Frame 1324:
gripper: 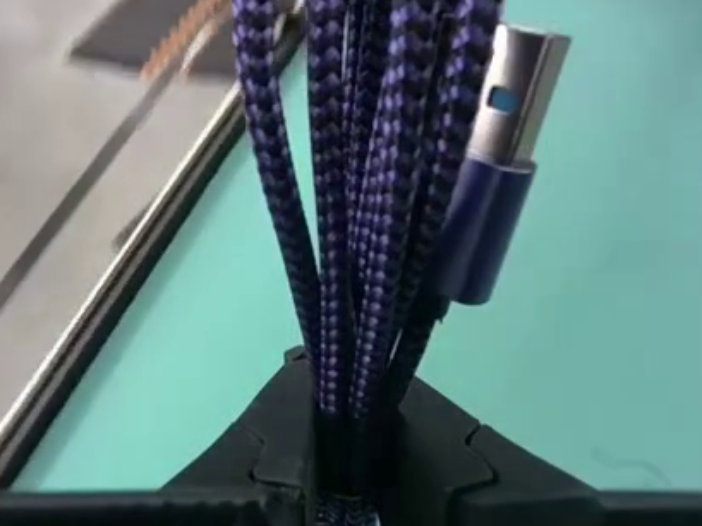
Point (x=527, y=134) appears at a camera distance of 3 inches.
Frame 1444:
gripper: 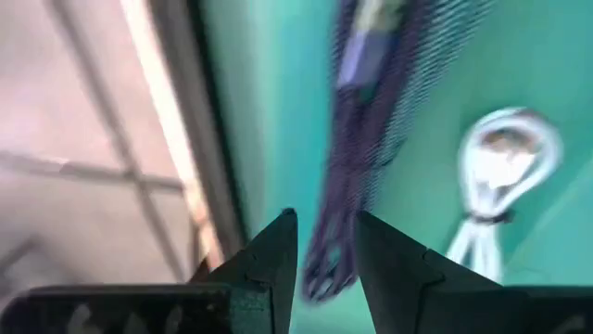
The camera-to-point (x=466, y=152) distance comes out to 5 inches.
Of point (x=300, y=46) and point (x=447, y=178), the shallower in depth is point (x=300, y=46).
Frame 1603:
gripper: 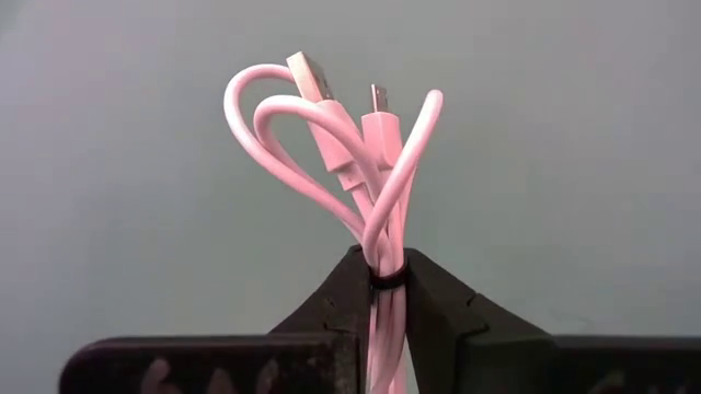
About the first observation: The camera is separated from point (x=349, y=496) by 4 inches.
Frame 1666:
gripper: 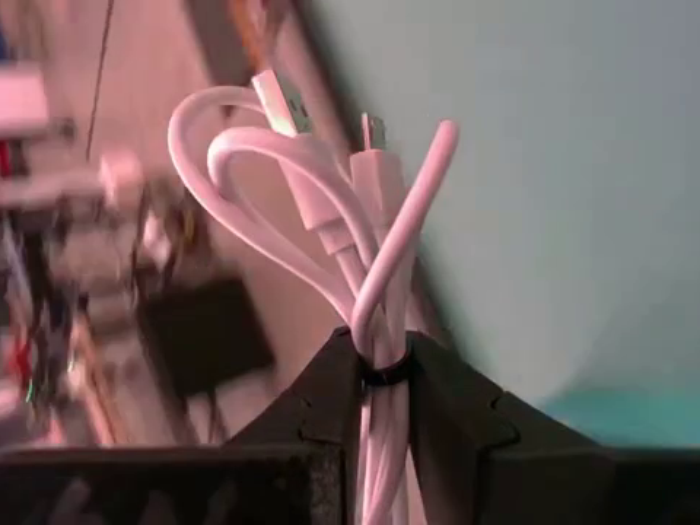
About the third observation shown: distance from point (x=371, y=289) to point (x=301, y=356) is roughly 2 inches
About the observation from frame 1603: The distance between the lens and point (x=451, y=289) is 3 inches.
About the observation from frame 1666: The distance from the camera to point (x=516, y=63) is 11 inches.
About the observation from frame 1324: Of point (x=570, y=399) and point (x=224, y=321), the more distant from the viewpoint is point (x=224, y=321).
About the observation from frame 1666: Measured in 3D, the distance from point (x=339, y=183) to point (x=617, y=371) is 10 inches.
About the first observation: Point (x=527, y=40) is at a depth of 3 inches.
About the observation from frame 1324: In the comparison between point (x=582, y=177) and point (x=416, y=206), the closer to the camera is point (x=416, y=206).
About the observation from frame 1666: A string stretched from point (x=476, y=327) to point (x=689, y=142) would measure 7 inches.
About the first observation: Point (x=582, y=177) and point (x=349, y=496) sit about 15 inches from each other.
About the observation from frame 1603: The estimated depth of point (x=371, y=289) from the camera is 4 inches.
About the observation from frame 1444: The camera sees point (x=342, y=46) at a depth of 4 inches.
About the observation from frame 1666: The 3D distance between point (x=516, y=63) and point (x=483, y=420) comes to 11 inches.
